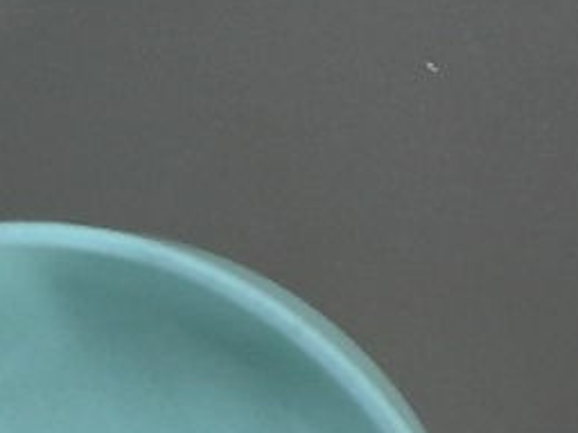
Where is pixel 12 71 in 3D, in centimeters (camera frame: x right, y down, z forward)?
(-7.4, -3.9, 28.6)

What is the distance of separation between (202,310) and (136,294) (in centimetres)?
1.3

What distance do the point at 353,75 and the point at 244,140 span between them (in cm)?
3.3

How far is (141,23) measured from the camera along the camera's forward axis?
0.276m

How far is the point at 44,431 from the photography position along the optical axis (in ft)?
0.725

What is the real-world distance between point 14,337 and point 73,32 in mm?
97

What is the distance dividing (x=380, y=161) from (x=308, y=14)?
0.042 meters

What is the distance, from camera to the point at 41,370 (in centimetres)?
21.9

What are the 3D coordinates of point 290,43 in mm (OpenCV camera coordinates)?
(0, -44, 267)

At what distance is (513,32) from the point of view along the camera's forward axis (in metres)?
0.253

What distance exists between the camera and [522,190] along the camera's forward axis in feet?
0.842

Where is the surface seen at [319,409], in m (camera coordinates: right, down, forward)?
(0.006, 0.039, 0.216)

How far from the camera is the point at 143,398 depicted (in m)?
0.219

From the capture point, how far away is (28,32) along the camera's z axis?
11.17 inches

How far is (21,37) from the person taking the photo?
28.4 centimetres

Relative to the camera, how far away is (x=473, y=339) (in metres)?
0.264

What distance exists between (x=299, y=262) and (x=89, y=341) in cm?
7.1
